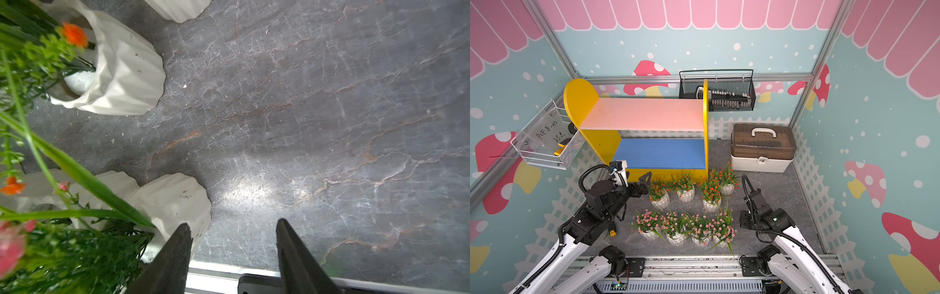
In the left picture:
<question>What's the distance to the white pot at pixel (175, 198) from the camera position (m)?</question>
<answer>About 0.16 metres from the camera.</answer>
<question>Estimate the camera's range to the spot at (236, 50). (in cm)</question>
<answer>It's about 19 centimetres away.</answer>
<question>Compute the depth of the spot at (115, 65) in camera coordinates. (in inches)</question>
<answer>Roughly 6 inches from the viewpoint.</answer>
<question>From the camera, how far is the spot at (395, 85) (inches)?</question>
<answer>6 inches, roughly.</answer>
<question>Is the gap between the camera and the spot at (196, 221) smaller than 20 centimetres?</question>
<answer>Yes</answer>
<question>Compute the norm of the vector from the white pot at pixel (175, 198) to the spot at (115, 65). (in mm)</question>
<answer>Best guess: 124 millimetres.</answer>
